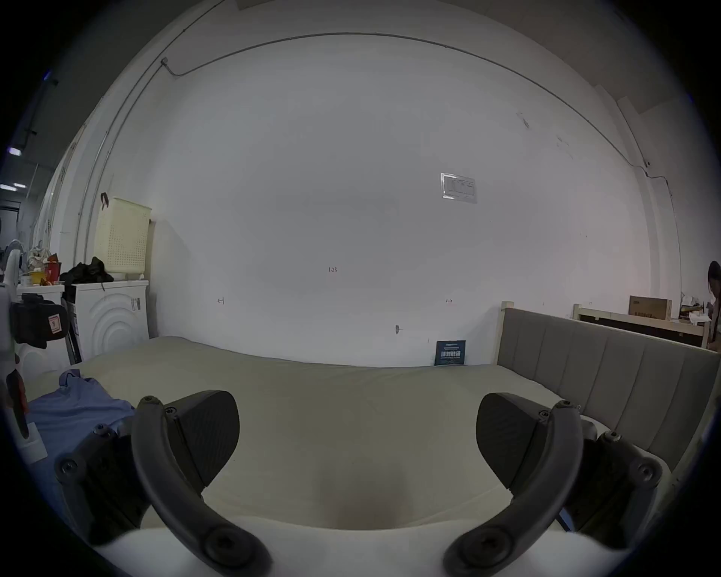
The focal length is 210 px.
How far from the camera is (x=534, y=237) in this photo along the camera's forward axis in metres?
1.053

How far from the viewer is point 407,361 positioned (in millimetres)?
1060

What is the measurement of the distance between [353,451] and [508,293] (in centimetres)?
115.5

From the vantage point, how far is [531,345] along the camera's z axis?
28.34 inches

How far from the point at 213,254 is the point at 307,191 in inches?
25.35

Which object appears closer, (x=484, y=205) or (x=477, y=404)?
(x=477, y=404)

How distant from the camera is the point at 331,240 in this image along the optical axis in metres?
1.031

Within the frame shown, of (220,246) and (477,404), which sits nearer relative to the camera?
(477,404)

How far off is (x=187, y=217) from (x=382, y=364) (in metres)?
1.468

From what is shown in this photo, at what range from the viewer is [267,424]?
47.5 cm

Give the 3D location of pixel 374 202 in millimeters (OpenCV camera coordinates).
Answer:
(70, -441, 1027)

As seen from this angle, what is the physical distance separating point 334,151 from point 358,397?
1182 mm

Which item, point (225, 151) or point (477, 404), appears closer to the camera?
point (477, 404)

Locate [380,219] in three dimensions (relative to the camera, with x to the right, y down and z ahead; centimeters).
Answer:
(10.0, -35.0, 103.2)

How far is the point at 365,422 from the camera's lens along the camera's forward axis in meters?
0.541

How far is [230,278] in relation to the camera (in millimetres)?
1029

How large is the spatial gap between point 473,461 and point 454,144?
4.853ft

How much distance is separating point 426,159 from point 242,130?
1.155 metres

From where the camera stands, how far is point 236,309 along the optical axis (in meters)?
1.034

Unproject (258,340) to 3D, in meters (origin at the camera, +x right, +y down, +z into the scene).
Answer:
(-0.548, 0.273, 1.037)

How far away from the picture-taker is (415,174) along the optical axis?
3.362 feet
